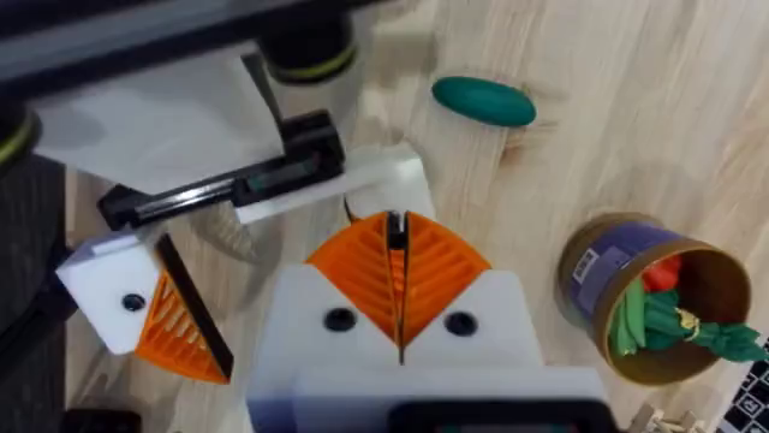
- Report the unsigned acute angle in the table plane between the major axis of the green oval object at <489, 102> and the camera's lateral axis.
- 17 degrees.
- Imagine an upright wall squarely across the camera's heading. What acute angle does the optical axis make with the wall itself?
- 22 degrees.
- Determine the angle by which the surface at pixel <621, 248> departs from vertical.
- 4 degrees.
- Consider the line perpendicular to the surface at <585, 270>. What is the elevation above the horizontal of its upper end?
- 6 degrees.
